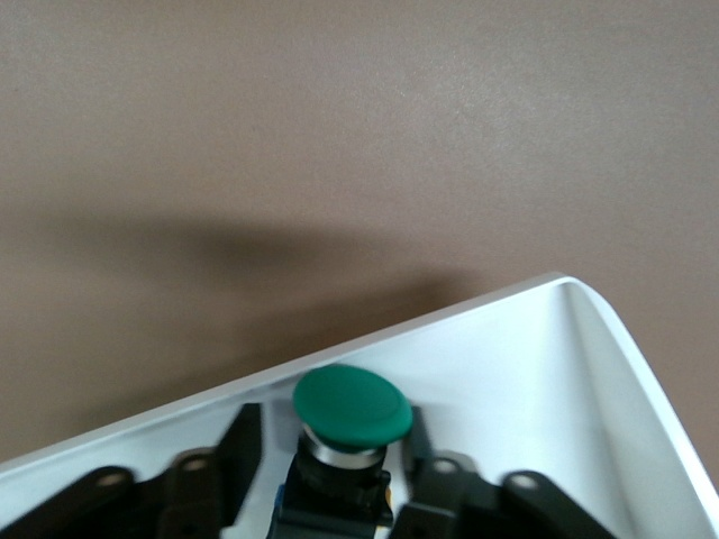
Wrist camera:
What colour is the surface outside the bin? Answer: Brownish beige
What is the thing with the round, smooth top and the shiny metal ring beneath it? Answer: It looks like a push button with a black body.
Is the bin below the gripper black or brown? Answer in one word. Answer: White
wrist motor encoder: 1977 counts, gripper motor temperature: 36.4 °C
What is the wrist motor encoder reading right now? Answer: 1977 counts
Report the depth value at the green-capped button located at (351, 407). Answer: 141mm
